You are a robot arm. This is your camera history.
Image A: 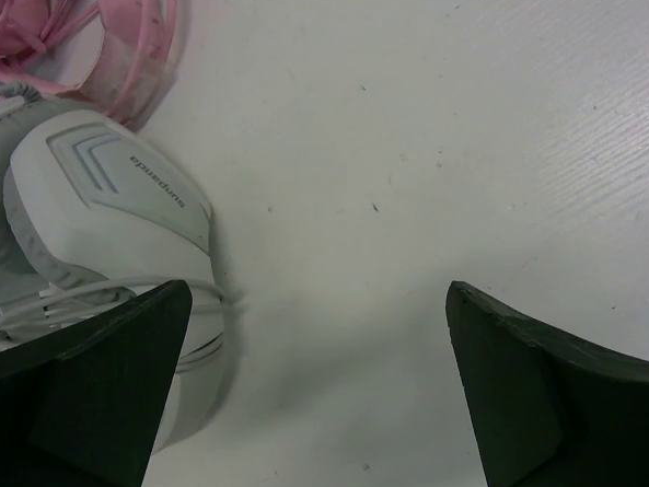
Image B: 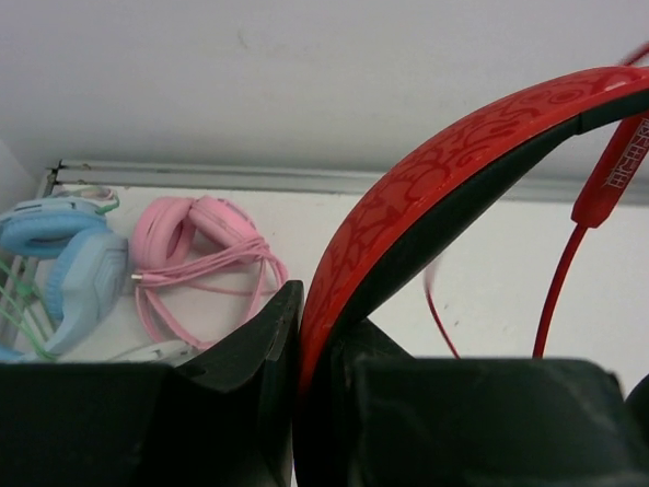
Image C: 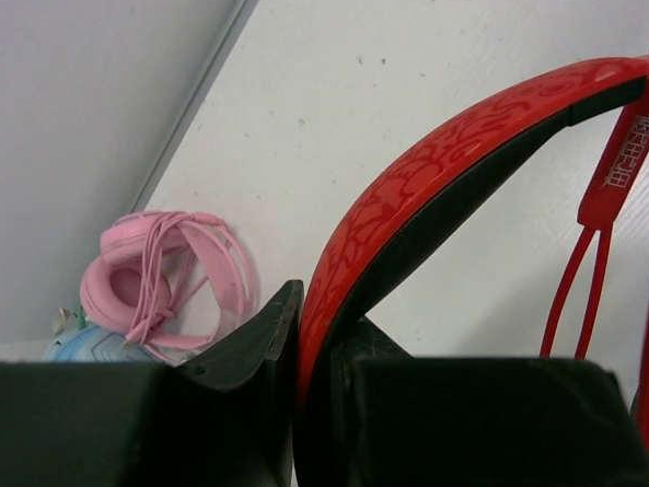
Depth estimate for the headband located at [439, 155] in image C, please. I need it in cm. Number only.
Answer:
9.0
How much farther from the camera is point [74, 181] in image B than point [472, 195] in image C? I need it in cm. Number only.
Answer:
56.8
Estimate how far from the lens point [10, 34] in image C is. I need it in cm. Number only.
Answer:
45.4
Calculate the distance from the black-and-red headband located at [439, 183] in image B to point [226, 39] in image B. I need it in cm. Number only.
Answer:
51.4
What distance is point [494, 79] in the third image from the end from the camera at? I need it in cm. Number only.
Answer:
19.3
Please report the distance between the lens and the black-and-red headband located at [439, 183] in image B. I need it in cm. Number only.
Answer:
8.3
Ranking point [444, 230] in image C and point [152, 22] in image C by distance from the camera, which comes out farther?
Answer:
point [152, 22] in image C
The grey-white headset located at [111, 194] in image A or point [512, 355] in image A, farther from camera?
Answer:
grey-white headset located at [111, 194] in image A
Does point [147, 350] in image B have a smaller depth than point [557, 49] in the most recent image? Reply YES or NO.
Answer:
NO.
